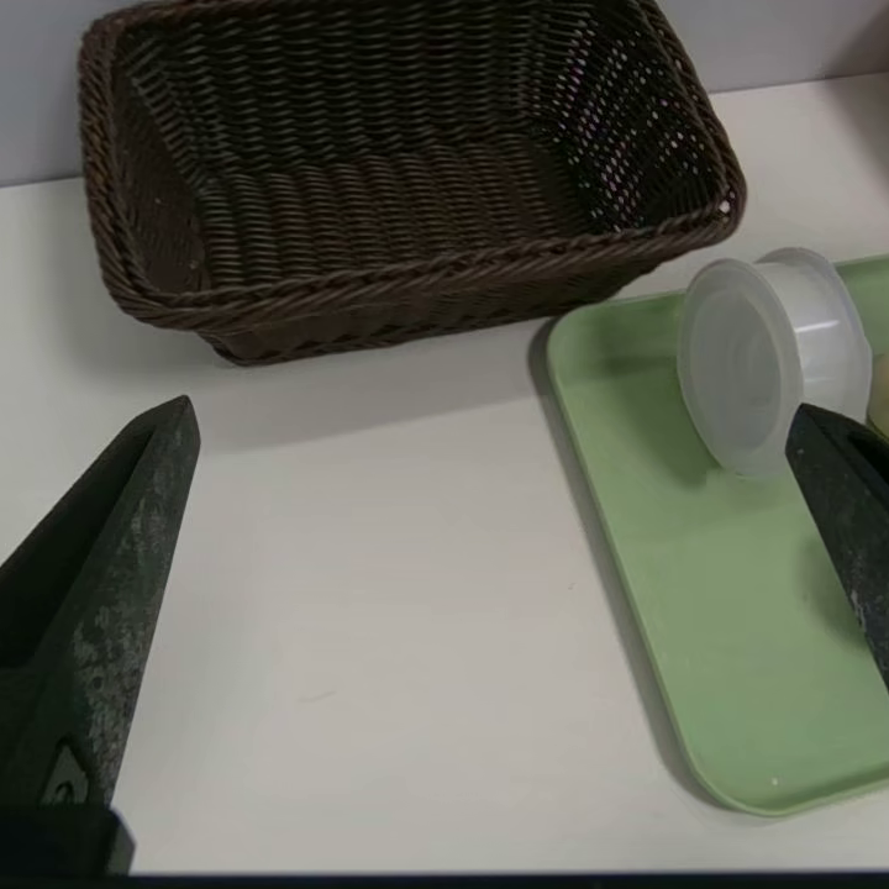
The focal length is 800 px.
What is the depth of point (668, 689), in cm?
35.5
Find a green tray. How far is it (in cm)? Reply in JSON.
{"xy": [789, 730], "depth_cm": 35.8}
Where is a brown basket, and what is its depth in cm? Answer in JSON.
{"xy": [388, 171], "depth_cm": 48.9}
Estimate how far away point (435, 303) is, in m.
0.397
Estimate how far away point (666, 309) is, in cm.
45.9
